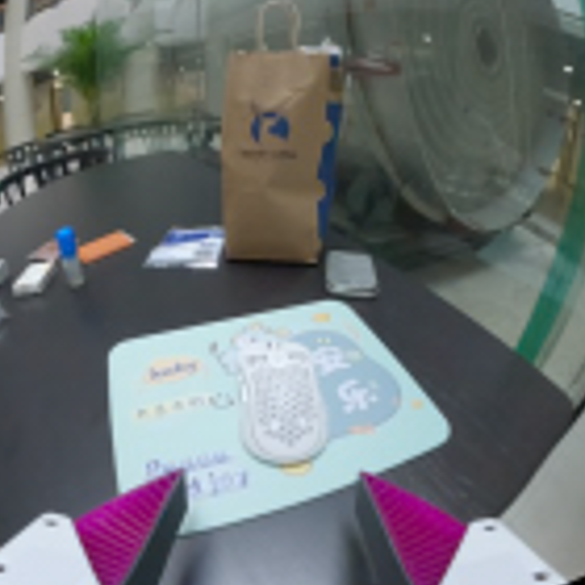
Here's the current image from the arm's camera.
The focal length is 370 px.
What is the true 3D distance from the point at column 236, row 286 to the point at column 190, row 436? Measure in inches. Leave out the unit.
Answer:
9.0
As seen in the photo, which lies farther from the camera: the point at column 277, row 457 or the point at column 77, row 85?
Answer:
point at column 77, row 85
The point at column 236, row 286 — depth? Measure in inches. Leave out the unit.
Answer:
17.8
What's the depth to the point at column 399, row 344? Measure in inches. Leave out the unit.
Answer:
14.5
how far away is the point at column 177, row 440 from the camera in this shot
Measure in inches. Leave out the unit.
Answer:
9.9
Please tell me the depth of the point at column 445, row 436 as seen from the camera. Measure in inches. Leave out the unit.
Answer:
10.5
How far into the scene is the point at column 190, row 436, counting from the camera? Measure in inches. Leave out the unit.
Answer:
10.1
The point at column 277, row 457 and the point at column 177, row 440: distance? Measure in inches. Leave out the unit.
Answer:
3.1
